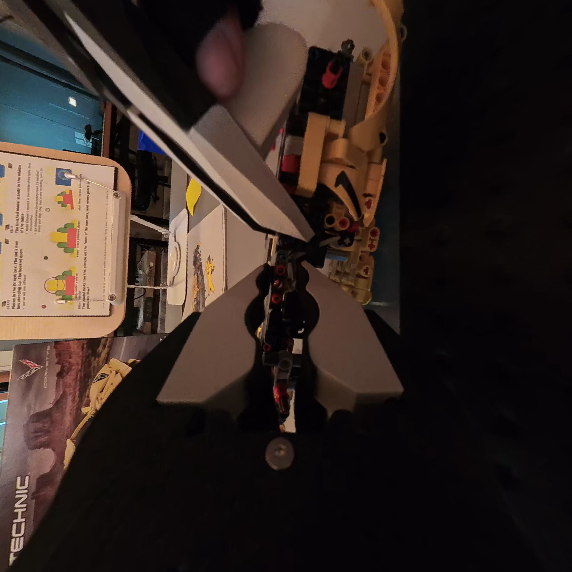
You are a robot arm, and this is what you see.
Seen from the camera, the spot at (323, 311) lies at a depth of 9 centimetres.
Of the spot at (347, 235) and the instruction card seen at (62, 235), the lower depth value goes to the spot at (347, 235).
Comparing the spot at (423, 151) and the spot at (30, 290), the smaller distance from the camera belongs to the spot at (423, 151).
The spot at (483, 292) and the instruction card seen at (62, 235) sit about 60 centimetres from each other.
In camera coordinates, the spot at (111, 275) has a depth of 44 centimetres.
The vector from the spot at (111, 275) to the spot at (423, 151) has a length of 50 centimetres.
The distance from the camera to the spot at (483, 292) is 11 centimetres.
